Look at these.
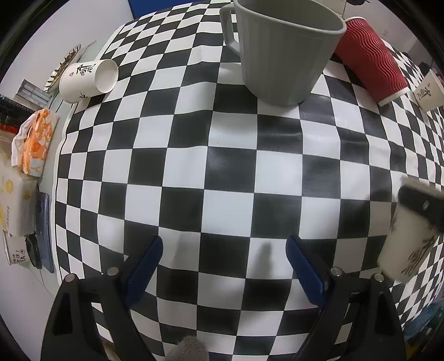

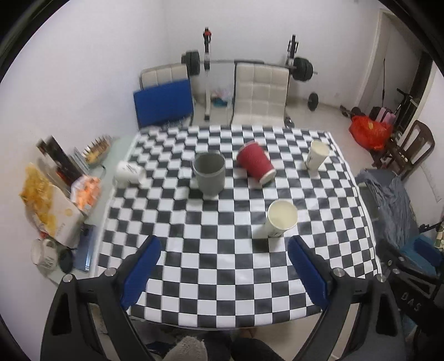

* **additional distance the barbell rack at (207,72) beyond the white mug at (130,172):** 1231 millimetres.
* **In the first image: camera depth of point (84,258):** 172 millimetres.
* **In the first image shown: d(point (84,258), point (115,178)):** 138 millimetres.
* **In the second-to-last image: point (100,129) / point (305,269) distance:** 277 millimetres.
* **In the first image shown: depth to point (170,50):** 189 millimetres.
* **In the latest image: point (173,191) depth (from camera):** 529 millimetres.
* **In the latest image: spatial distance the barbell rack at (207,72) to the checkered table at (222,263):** 2089 millimetres.
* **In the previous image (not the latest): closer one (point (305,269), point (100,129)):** Point (305,269).
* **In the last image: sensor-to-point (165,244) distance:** 432 millimetres.
